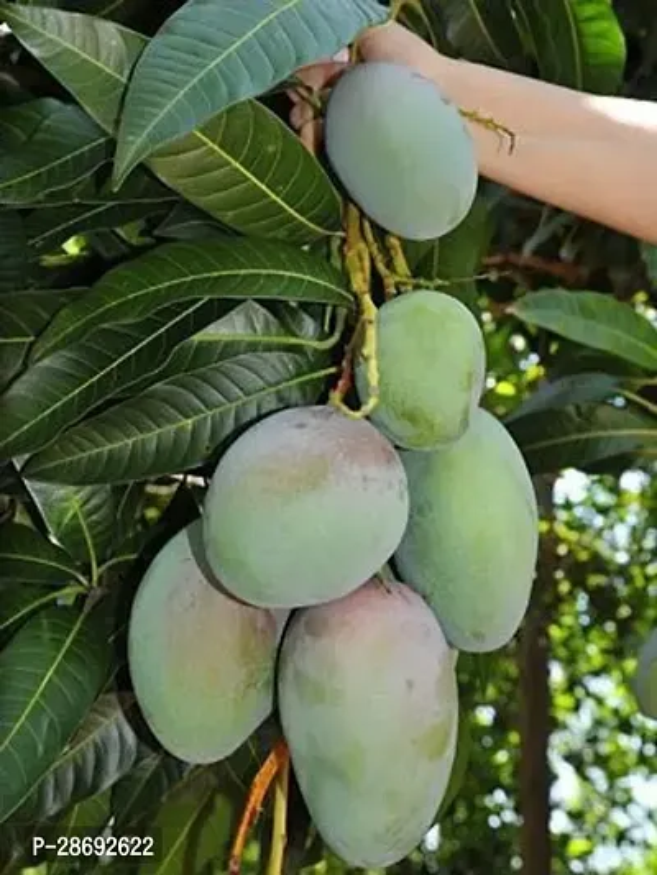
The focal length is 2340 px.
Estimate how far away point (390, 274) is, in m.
1.27
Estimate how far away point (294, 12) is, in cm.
115.3
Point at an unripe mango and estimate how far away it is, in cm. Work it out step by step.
Location: (370, 719)
Edge pixels: (363, 588), (376, 864)
Span in the image = √((376 - 363)² + (864 - 588)²) = 276 px
Actual span ≈ 13.6 cm
Depth = focal length · actual span / span in the image = 2340 · 13.6 / 276 = 115.3 cm
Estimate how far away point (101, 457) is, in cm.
128.1
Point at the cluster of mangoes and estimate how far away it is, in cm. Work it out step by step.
Location: (352, 544)
Edge pixels: (326, 839), (444, 104)
Span in the image = √((444 - 326)² + (839 - 104)²) = 744 px
Actual span ≈ 37.3 cm
Depth = focal length · actual span / span in the image = 2340 · 37.3 / 744 = 117.3 cm
